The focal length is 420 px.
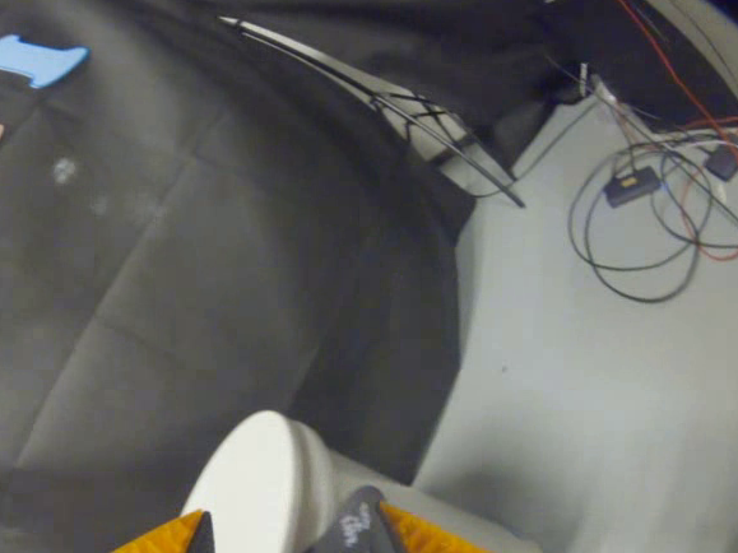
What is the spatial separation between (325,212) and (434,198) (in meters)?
0.28

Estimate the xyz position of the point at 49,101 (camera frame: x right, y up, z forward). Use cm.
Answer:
(-53.7, 41.4, 53.3)

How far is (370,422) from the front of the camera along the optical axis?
65.6cm

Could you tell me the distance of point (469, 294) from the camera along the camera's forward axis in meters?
0.78

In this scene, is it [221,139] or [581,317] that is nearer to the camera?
[581,317]

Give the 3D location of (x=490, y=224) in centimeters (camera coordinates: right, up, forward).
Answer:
(25.1, 12.8, 83.8)

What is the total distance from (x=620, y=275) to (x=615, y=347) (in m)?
0.11

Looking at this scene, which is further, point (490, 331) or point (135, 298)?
point (490, 331)

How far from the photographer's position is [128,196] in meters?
0.57

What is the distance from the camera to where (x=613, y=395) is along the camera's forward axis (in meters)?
0.38

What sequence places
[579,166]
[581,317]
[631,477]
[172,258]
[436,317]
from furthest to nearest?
1. [436,317]
2. [579,166]
3. [172,258]
4. [581,317]
5. [631,477]

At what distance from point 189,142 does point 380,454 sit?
0.69 metres

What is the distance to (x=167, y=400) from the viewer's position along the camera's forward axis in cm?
53.1

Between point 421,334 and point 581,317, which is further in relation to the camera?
point 421,334

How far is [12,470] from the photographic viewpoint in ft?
1.28

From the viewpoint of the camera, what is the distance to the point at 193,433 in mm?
536

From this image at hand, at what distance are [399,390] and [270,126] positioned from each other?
580 millimetres

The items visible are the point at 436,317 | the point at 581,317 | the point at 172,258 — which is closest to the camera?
the point at 581,317

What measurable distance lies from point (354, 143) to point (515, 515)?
2.496ft

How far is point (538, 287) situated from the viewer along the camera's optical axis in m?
0.61

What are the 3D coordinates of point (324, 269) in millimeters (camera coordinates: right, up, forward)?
(-72, 14, 682)

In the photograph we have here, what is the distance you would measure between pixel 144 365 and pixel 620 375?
0.62 m

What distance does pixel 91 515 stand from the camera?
432mm
